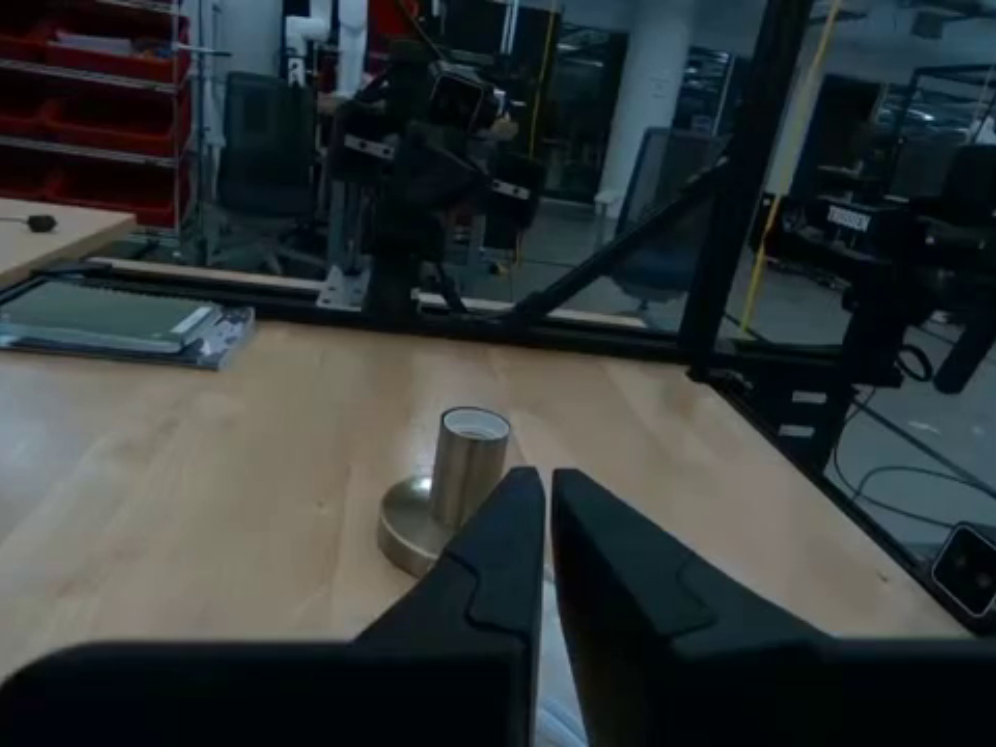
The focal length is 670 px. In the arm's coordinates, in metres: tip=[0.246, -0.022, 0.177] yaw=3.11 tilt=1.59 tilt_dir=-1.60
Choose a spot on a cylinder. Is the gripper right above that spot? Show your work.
Cylinder: at (472, 457)
Going straight down, the gripper lands: below the image
Offset right in the image ≈ 0.000 m
Offset up in the image ≈ 0.235 m
Image right, in the arm's axes = (cos(yaw), sin(yaw)) = (cos(3.11), sin(3.11)) = (-1.000, 0.032)
Image up, in the arm's axes = (-sin(yaw), cos(yaw)) = (-0.032, -1.000)
Move = offset right × image right + offset up × image up = 0.000 × (-1.000, 0.032) + 0.235 × (-0.032, -1.000) = (-0.008, -0.235) m
Target = tip + move = (0.246, -0.022) + (-0.008, -0.235) = (0.238, -0.257) m
Distance to move = √((-0.008)² + (-0.235)²) = 0.235 m
Lined up (within 0.02 m)? 0.235 ≥ 0.02, so no
